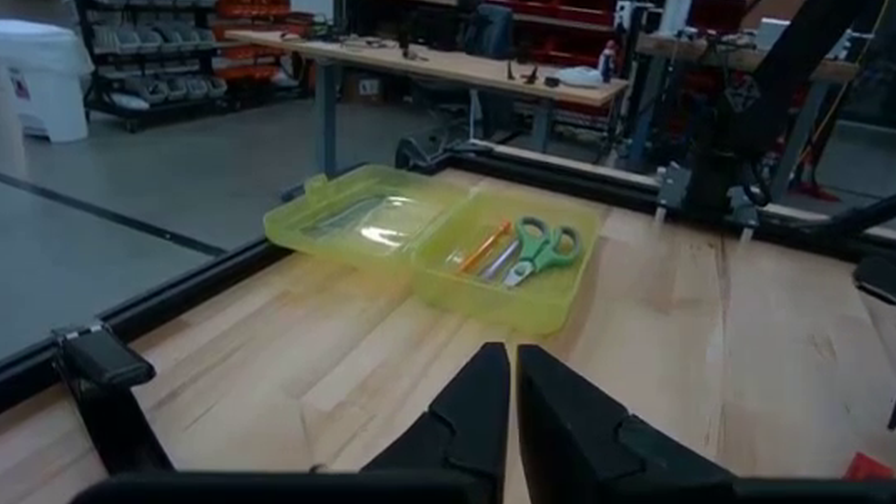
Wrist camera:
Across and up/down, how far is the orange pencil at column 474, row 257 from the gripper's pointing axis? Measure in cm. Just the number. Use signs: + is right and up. (-0.6, -10.3)
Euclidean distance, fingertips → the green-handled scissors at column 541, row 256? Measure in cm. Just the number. 42.8
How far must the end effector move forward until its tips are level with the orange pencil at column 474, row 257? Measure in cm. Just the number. 40.3
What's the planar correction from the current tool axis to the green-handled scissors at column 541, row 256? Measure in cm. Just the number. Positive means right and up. (5.9, -10.3)
